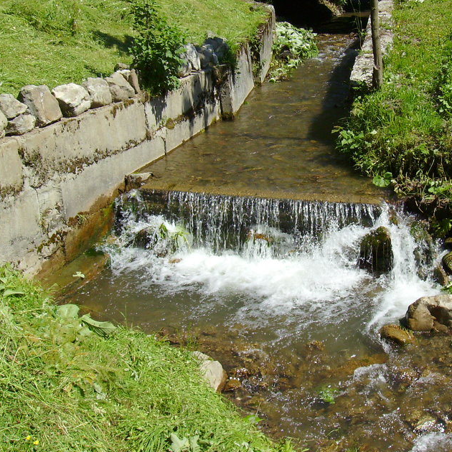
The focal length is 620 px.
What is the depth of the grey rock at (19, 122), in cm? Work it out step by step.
Edge pixels: (6, 131), (36, 119)
Actual size ≈ 38.5 cm
Apparent size = √((36 - 6)² + (131 - 119)²) = 32 px
Depth = focal length × actual size / apparent size = 620 × 38.5 / 32 = 745.9 cm
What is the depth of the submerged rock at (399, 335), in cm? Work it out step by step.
Edge pixels: (381, 327), (413, 341)
Actual size ≈ 37.4 cm
Apparent size = √((413 - 381)² + (341 - 327)²) = 35 px
Depth = focal length × actual size / apparent size = 620 × 37.4 / 35 = 662.5 cm
